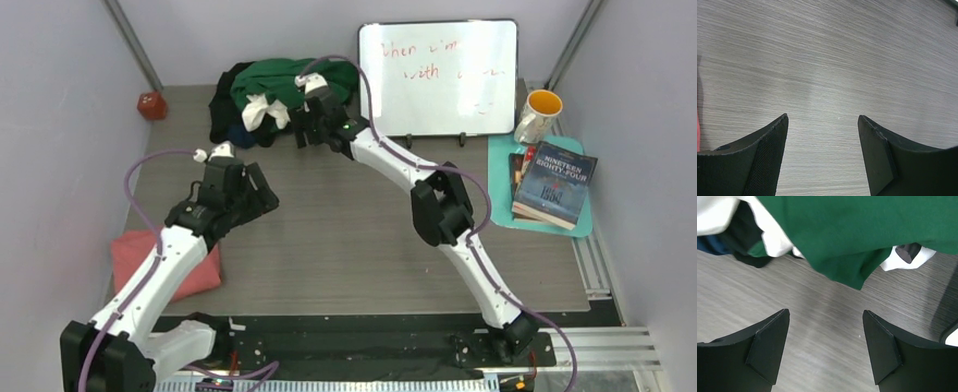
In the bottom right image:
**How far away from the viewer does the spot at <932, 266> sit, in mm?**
219

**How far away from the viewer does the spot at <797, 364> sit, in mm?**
218

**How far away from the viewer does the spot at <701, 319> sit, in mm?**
234

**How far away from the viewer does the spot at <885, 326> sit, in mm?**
100

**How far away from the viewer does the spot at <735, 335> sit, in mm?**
84

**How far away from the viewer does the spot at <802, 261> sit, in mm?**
232

